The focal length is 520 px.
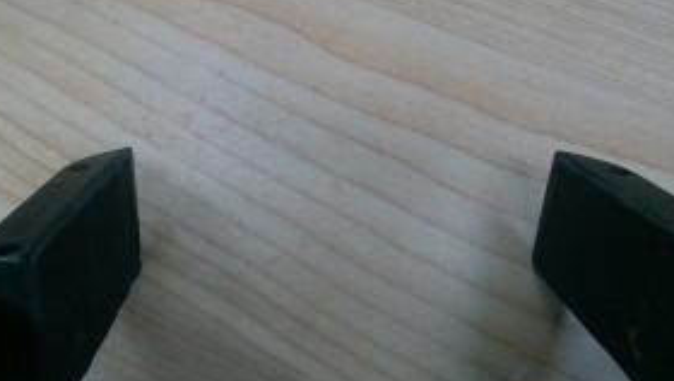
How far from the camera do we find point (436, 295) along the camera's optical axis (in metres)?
0.106

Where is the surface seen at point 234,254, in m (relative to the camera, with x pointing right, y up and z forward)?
(-0.021, -0.013, 0.105)

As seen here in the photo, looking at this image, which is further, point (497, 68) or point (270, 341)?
point (497, 68)

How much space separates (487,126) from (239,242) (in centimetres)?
6.2

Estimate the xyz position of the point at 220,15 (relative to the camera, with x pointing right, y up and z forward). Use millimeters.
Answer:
(-30, 45, 129)

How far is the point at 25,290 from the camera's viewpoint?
5.9 cm

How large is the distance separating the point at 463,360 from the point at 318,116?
0.058 meters

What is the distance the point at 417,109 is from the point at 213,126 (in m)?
0.047

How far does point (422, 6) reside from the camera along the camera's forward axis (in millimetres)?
136

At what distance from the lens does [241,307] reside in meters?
0.101

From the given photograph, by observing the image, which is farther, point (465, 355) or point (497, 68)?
point (497, 68)

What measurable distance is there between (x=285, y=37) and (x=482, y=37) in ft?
0.163

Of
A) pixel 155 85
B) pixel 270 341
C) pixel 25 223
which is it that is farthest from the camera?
pixel 155 85

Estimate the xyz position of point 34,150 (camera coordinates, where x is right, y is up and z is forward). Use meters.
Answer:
(-0.067, 0.009, 0.110)

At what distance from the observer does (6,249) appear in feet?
0.197

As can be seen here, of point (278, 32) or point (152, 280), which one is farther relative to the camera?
point (278, 32)

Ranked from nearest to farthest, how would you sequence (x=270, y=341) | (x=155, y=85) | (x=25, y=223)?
(x=25, y=223) → (x=270, y=341) → (x=155, y=85)

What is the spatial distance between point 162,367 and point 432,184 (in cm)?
6.6

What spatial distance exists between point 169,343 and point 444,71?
0.087 meters

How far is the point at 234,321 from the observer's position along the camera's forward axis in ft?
0.327

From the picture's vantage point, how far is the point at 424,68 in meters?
0.128

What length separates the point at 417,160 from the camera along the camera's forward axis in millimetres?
118

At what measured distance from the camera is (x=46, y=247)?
6.1 centimetres
